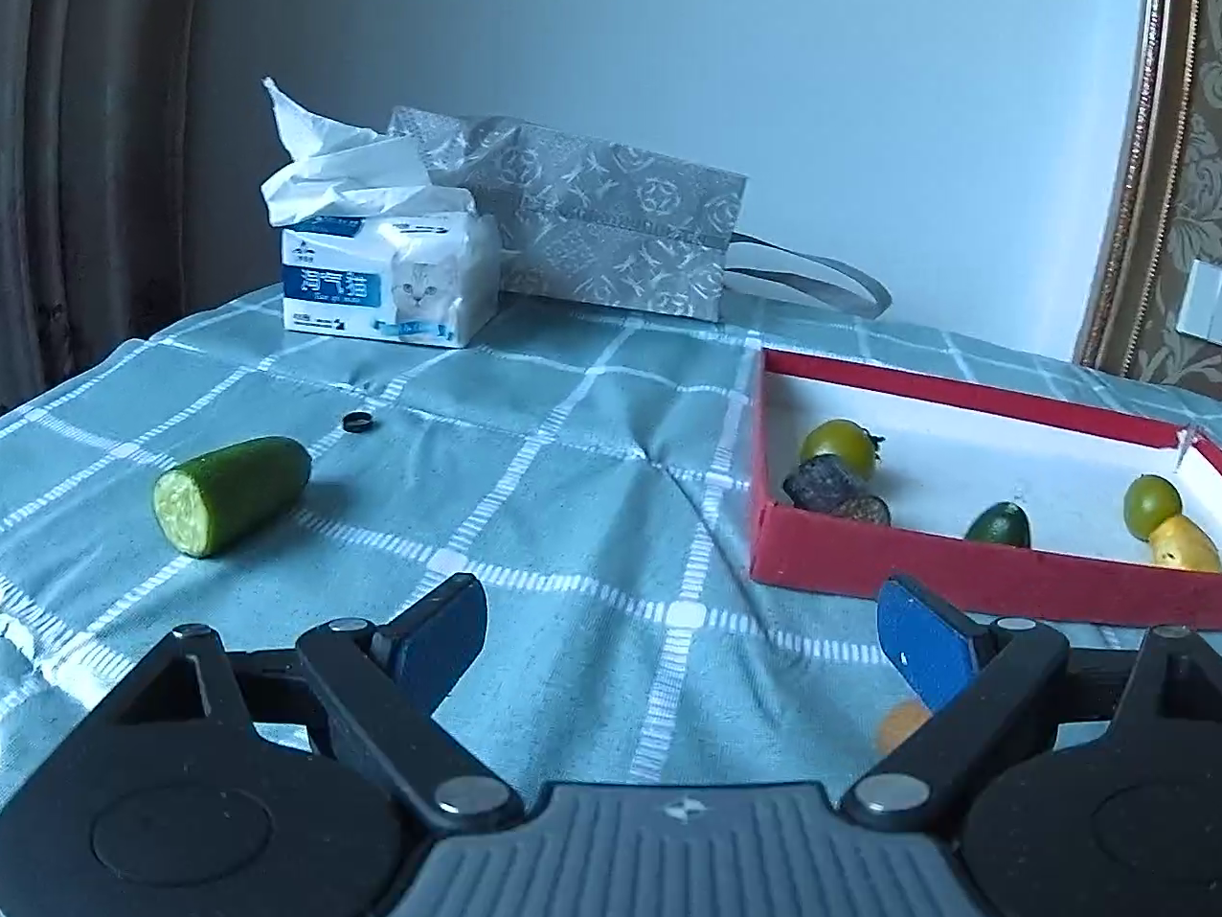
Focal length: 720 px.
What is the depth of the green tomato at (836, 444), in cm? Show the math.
Physical size ≈ 3.4 cm
Endpoints: (808, 436), (878, 456)
Size in pixels = √((878 − 808)² + (456 − 436)²) = 73 px
Distance = focal length × physical size / size in pixels = 720 × 3.4 / 73 = 33.5 cm
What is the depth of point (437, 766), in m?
0.064
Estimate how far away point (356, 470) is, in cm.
29.1
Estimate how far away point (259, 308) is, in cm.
45.3
